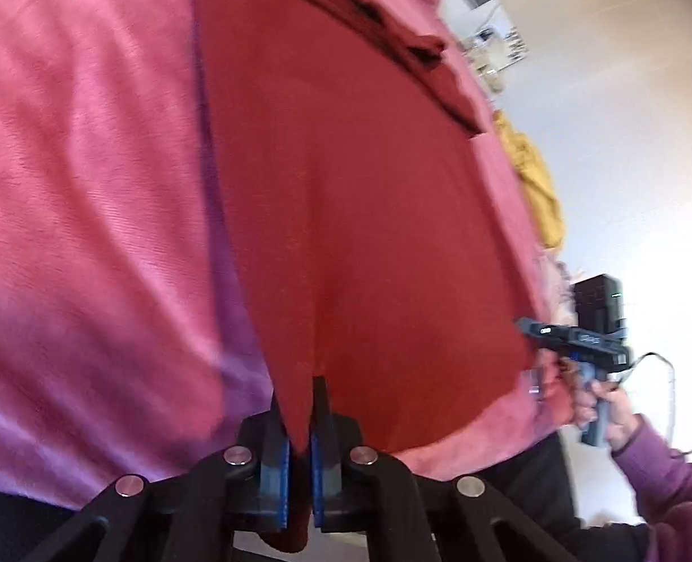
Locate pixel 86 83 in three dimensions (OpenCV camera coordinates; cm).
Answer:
(-8.5, -6.9, 8.1)

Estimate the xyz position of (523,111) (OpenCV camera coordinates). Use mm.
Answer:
(1095, -1003, 1734)

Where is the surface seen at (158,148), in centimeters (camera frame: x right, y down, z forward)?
(-6.1, -4.5, 9.8)

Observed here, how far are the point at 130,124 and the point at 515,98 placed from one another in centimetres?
226.3

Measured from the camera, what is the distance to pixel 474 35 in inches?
61.58

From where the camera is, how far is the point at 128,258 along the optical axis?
0.275 feet

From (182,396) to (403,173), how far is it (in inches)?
7.47

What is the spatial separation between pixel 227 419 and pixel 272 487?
0.04 metres

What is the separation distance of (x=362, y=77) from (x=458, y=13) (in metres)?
1.90

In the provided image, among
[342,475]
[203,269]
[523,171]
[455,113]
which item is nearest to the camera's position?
[342,475]

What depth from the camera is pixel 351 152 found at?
0.599 ft

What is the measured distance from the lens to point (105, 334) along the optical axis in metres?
0.07

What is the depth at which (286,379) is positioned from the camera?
9.3cm

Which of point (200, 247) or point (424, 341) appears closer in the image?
point (200, 247)

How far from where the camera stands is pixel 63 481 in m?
0.06

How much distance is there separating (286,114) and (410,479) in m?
0.15

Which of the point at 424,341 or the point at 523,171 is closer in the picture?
the point at 424,341

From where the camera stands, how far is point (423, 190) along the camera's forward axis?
23.9cm

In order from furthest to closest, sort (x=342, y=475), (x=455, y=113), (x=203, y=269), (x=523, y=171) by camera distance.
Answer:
1. (x=523, y=171)
2. (x=455, y=113)
3. (x=203, y=269)
4. (x=342, y=475)

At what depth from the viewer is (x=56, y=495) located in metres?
0.05

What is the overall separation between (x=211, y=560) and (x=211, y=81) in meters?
0.14

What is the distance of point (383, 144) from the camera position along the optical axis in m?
0.21

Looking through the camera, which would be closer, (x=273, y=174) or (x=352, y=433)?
(x=352, y=433)
